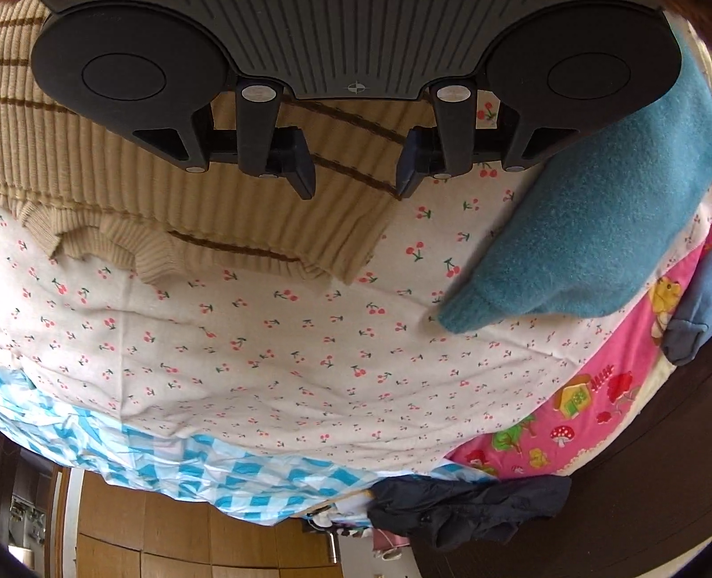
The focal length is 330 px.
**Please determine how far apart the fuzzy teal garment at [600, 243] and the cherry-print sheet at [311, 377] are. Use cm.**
29.6

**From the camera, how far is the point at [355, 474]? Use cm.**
59.8

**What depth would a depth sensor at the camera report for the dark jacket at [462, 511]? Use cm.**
55.1

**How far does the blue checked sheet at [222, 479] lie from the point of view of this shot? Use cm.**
57.8

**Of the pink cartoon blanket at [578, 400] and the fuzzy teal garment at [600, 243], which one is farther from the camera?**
pink cartoon blanket

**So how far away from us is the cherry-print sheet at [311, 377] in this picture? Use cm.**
33.6

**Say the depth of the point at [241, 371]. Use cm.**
32.1

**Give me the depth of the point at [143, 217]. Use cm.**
18.7

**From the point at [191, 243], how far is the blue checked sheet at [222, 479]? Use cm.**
63.1

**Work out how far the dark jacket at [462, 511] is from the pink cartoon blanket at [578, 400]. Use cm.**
35.6

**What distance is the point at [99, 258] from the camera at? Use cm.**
20.8

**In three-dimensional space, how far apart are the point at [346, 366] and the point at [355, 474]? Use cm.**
41.8

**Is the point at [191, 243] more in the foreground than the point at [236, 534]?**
Yes

